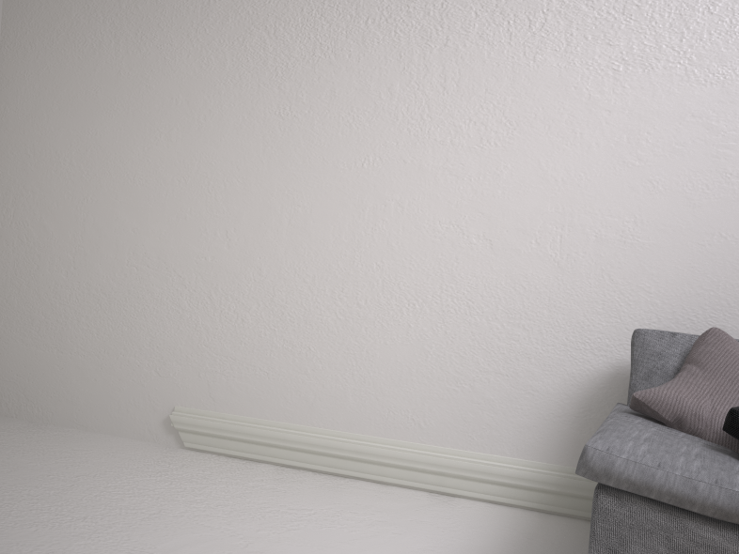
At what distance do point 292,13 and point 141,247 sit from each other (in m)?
1.31

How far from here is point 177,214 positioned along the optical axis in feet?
12.8

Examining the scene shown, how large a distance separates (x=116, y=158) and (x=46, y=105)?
0.52 m

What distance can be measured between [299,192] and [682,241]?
5.25 ft

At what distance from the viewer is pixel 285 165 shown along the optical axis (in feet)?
12.2

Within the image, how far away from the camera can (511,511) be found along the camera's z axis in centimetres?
324

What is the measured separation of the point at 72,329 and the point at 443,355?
6.28ft

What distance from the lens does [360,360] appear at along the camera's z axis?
3558 mm

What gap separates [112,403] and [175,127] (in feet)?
4.48

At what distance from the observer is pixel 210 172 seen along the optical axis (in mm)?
3849

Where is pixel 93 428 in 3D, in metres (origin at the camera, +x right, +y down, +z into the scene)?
(-1.35, 0.74, 4.08)

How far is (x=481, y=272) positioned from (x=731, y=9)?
4.37ft

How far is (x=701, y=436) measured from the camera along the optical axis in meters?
2.45

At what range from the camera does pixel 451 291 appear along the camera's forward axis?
341cm

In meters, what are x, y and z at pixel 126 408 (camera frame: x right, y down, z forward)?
(-1.17, 0.64, 4.01)

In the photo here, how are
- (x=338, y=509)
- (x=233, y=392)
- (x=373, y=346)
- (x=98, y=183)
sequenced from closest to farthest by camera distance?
(x=338, y=509) < (x=373, y=346) < (x=233, y=392) < (x=98, y=183)

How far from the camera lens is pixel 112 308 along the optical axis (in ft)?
13.3

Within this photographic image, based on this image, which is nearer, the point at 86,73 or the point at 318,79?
the point at 318,79

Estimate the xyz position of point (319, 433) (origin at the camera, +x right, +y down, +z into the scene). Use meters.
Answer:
(-0.22, 0.68, 3.61)

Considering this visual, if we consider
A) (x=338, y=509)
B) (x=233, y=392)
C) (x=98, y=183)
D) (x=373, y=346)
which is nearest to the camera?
(x=338, y=509)

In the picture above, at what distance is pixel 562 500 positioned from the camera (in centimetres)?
321

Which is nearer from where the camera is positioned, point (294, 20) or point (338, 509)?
point (338, 509)

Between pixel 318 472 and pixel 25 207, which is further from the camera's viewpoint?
pixel 25 207
